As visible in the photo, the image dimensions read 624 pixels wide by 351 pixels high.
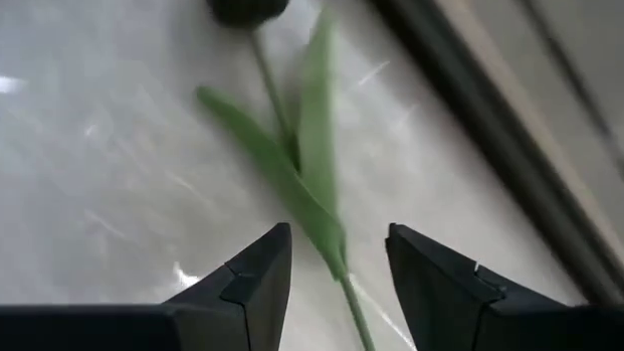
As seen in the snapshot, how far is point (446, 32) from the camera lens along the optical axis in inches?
6.00

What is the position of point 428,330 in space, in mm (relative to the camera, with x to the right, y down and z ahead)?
(28, 37, 77)

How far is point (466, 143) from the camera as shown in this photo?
6.59 inches

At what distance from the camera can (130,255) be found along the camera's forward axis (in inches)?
5.13

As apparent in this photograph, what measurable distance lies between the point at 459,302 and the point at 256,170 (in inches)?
3.86

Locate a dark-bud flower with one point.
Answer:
(288, 156)

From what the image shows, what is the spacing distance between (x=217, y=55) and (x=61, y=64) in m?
0.058

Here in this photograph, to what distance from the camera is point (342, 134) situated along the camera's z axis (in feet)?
0.495

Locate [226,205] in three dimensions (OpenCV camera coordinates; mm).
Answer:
(-37, 13, 139)

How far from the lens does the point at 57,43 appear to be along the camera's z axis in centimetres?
12.2

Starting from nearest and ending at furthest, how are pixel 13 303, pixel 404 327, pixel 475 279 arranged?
1. pixel 475 279
2. pixel 13 303
3. pixel 404 327

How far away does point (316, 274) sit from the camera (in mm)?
150

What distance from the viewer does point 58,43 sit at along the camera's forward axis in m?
0.122

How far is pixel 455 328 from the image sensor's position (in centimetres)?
6.6

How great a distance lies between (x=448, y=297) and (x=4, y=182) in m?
0.153

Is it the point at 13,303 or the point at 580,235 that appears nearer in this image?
the point at 13,303

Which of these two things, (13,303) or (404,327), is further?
(404,327)

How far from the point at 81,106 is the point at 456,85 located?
0.165 m
